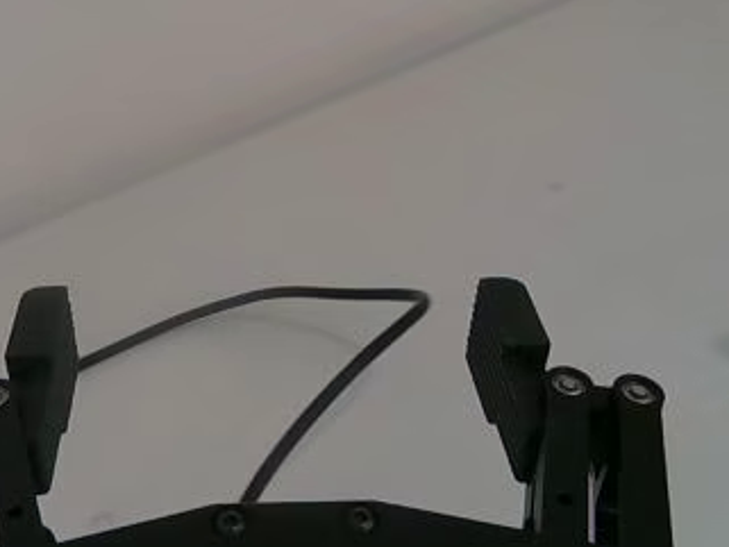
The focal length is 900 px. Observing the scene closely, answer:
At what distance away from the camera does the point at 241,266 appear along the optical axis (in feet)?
1.390

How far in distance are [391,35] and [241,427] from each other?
30.1cm

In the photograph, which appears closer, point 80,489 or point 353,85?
point 80,489

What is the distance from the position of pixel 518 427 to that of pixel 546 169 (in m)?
0.329

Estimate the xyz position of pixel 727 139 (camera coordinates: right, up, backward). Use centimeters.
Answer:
(17.6, 6.6, -46.1)

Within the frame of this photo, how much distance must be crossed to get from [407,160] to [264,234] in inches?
3.64

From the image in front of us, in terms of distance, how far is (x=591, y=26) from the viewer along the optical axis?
0.579m

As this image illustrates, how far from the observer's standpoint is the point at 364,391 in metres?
0.352

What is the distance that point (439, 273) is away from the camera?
40.8 centimetres

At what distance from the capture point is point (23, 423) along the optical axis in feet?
0.454

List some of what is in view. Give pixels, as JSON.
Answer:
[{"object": "cable", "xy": [198, 314]}]

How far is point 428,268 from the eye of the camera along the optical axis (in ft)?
1.351

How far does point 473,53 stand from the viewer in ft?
1.848

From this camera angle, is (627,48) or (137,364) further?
(627,48)

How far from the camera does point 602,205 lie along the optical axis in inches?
17.11

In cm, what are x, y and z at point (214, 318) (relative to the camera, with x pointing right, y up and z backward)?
(-6.7, -2.0, -39.7)

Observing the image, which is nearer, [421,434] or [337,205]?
[421,434]

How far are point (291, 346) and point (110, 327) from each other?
87 millimetres
